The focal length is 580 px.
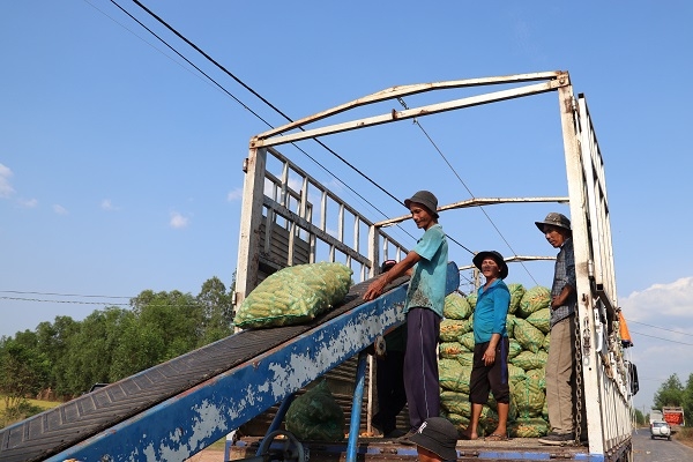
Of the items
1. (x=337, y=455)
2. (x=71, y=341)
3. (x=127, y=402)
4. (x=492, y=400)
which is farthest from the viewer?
(x=71, y=341)

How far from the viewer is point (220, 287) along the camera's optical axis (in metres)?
63.7

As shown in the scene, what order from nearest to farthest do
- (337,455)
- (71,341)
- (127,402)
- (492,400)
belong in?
(127,402)
(337,455)
(492,400)
(71,341)

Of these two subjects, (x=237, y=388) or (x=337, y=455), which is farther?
(x=337, y=455)

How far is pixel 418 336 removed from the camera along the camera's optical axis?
3.55 meters

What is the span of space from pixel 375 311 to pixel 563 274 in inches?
61.5

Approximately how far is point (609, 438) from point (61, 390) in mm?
66756

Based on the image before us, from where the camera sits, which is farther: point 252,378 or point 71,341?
point 71,341

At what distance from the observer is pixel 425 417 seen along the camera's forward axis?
343cm

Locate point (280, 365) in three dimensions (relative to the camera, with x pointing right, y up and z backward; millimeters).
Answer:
(-293, -595, -2557)

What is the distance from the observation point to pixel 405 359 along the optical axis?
3.60m

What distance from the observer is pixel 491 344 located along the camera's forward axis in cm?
429

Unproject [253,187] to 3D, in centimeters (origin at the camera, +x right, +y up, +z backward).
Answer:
(-75, 35, -467)

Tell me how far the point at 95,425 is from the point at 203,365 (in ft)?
2.37

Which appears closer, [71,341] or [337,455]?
[337,455]

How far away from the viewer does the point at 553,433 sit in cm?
378

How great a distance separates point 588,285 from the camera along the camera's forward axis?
11.3 feet

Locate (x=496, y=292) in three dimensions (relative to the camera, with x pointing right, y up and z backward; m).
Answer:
(1.16, -0.48, -4.48)

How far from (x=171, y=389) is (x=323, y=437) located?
1928mm

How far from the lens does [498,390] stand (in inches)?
169

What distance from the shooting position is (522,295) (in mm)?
6840

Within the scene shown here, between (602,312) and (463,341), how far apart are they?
2424 millimetres

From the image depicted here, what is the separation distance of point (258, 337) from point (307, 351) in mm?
400
